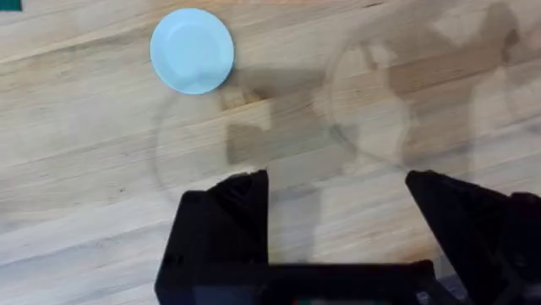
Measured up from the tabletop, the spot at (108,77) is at 0.0 centimeters.
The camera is 45.9 centimeters above the tabletop.
